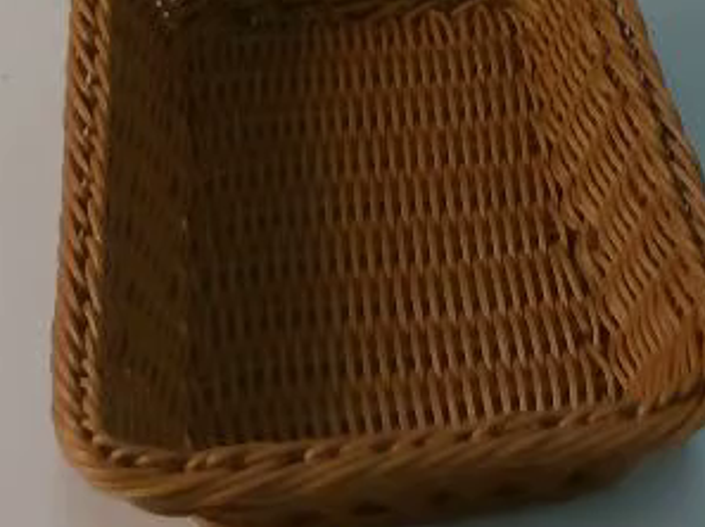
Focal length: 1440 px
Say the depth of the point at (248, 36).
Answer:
59.5 centimetres from the camera.
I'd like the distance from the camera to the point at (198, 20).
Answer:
59.5 centimetres or so.
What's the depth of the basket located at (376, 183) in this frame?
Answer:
Its depth is about 53.3 centimetres.
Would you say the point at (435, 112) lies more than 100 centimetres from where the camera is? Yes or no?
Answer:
No
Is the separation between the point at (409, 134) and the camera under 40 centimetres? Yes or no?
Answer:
No
